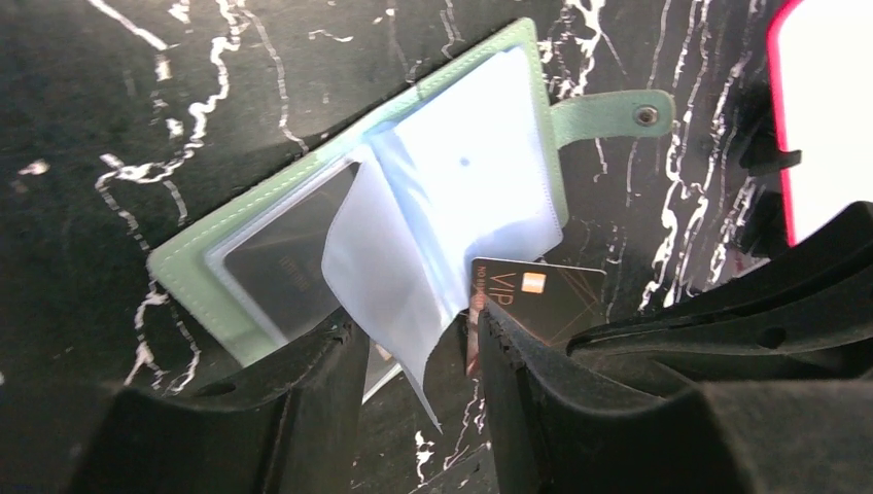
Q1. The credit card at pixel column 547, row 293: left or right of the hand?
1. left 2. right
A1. 2.

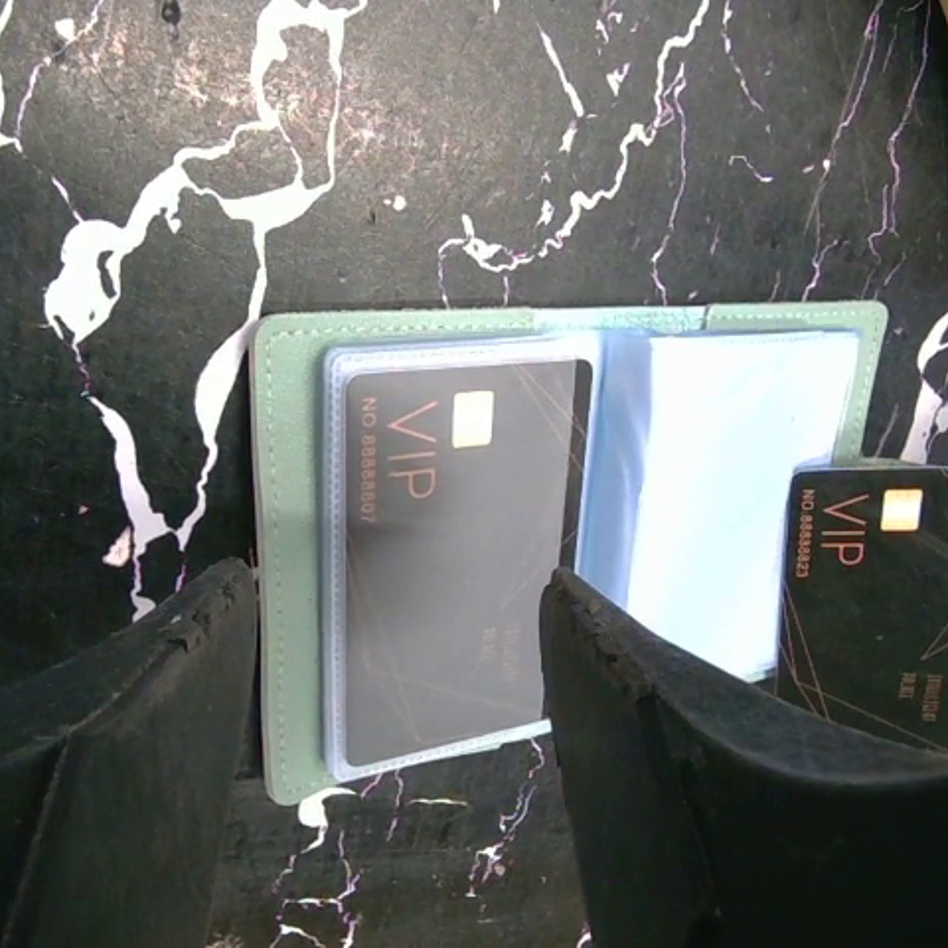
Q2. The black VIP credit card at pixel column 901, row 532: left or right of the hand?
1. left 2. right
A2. 2.

